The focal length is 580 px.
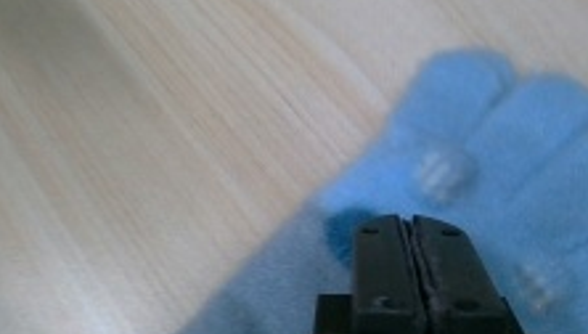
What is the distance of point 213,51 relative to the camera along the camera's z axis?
160 millimetres

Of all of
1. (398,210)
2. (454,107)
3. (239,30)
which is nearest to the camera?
(398,210)

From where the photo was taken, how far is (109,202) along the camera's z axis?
15.0 cm

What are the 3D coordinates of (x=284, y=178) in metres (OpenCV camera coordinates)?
(-0.002, 0.003, 0.143)

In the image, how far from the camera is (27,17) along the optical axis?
0.175 m

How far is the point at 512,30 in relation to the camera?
0.146 meters

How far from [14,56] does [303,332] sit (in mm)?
118

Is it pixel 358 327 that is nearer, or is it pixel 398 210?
pixel 358 327

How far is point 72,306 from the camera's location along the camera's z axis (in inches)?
5.58

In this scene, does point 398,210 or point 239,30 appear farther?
point 239,30

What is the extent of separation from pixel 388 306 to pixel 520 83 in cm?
8.6

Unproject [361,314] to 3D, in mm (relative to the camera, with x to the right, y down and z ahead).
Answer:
(9, 19, 73)

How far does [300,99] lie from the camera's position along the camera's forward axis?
15.0 cm

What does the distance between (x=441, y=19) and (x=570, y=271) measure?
0.253 feet

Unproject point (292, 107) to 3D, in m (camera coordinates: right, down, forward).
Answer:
(0.000, -0.015, 0.150)

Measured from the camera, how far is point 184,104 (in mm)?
156

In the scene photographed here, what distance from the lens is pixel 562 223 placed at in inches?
4.17

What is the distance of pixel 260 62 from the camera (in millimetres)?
156

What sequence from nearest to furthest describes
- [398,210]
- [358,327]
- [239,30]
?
1. [358,327]
2. [398,210]
3. [239,30]

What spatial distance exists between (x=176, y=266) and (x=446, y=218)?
0.066 meters

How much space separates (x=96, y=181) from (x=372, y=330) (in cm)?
10.1

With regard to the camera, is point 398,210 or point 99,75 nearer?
point 398,210
